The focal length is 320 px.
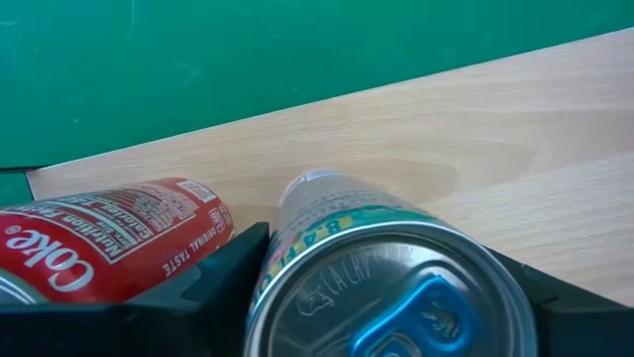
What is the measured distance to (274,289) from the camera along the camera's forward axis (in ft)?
0.204

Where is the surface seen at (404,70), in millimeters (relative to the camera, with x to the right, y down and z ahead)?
(62, -81, 233)

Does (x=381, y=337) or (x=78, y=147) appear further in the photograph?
(x=78, y=147)

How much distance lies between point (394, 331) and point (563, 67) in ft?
0.693

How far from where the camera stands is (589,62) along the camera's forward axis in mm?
192

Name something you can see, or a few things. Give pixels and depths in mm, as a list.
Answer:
- upright can (390, 273): 64 mm

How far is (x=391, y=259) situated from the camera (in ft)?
0.209

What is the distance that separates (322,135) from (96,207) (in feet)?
0.417

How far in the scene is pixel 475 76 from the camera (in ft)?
0.637

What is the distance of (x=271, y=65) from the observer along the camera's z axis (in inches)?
9.06

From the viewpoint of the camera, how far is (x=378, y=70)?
23.3 cm

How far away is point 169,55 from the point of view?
0.744 feet

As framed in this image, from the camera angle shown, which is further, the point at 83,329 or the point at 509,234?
the point at 509,234

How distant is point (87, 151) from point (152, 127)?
50mm

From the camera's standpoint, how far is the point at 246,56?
9.01 inches

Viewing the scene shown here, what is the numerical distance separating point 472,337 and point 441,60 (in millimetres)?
215

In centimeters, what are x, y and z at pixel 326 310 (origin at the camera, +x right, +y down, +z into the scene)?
(0.1, 2.6, 6.4)
